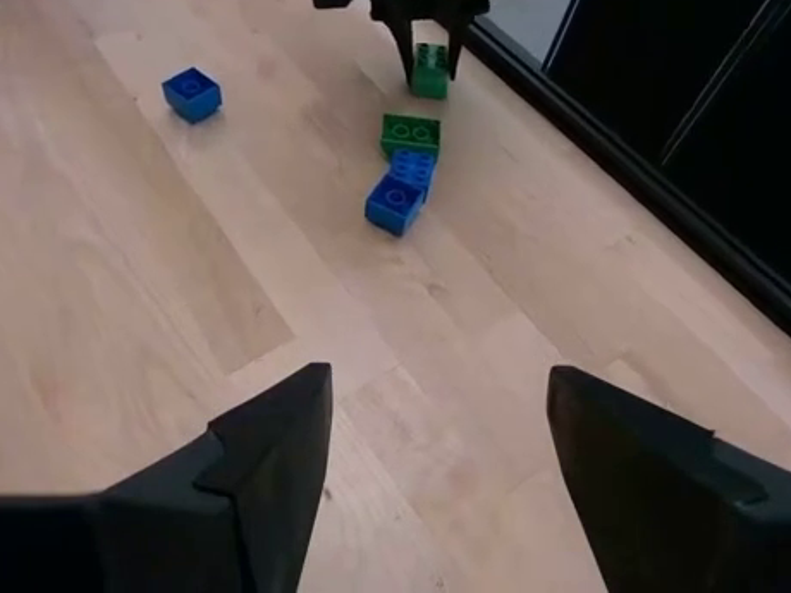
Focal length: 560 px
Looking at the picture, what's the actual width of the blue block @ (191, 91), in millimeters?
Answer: I'd put it at 38 mm.
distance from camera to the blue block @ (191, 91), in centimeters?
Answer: The camera is 43 cm from the blue block @ (191, 91).
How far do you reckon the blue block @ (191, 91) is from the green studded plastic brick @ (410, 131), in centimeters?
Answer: 17 cm
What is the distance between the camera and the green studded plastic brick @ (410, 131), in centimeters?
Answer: It's 44 cm away.
